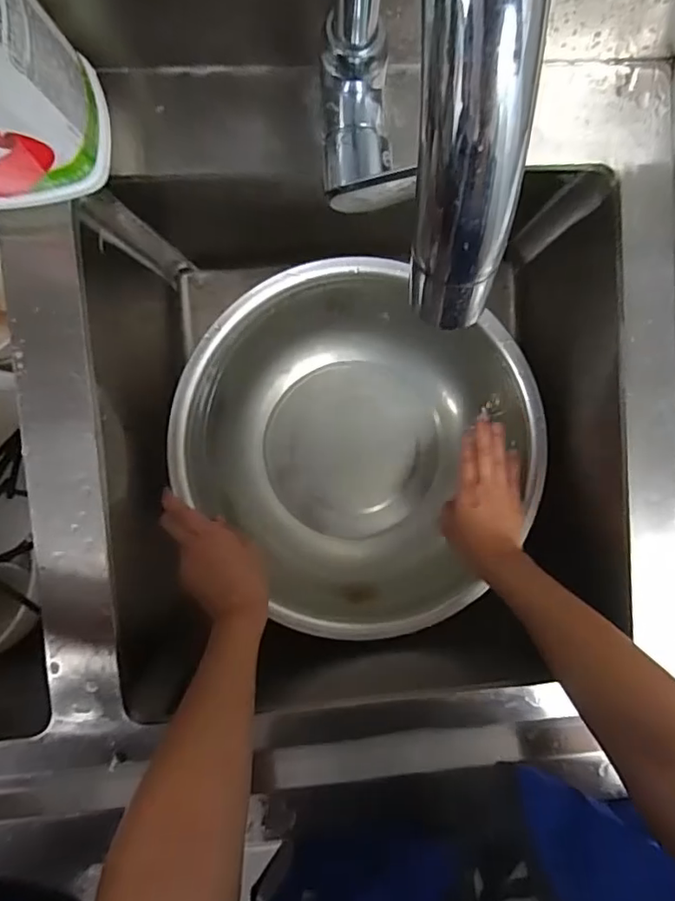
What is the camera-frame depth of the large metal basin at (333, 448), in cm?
56.7
